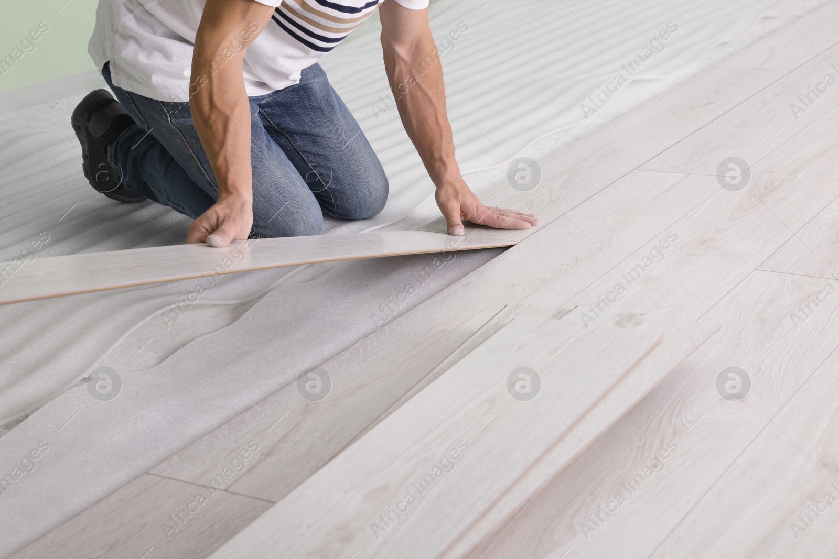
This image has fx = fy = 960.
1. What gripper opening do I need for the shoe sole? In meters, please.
0.12 m
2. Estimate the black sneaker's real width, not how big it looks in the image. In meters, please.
0.12 m
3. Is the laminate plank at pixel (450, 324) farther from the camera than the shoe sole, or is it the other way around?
the shoe sole
